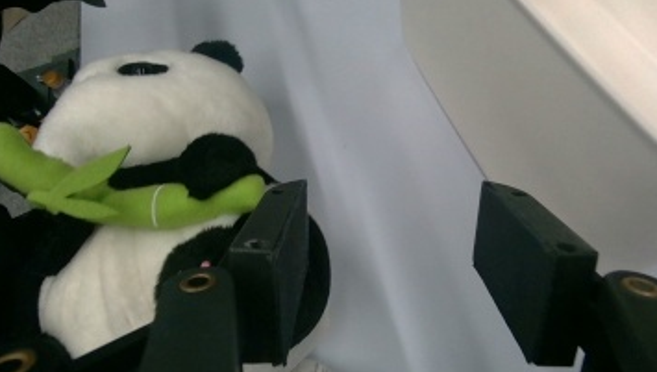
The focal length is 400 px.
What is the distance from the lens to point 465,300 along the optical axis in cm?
24.3

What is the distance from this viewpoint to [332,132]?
1.024ft

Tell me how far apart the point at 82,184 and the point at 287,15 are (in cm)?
27.4

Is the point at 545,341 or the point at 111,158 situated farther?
the point at 111,158

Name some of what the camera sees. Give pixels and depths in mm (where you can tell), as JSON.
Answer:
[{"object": "bin wall", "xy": [609, 78]}, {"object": "panda", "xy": [147, 173], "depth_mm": 202}]

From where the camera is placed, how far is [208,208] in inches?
6.87

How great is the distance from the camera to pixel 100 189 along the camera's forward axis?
178 millimetres

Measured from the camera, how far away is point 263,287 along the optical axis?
0.239ft

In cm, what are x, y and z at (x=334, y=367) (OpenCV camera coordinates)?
(0.4, 10.8, 24.0)

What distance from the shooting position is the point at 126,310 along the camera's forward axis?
0.551 ft

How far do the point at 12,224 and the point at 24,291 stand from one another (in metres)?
0.10

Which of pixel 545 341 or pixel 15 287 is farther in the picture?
pixel 15 287

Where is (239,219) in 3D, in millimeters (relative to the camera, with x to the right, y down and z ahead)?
(-38, 14, 176)

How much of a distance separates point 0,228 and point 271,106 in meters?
0.31

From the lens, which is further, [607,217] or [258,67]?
[258,67]

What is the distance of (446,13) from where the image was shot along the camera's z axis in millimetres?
219

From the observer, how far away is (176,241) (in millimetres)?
176

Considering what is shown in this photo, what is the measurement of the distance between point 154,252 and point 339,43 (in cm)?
24.9
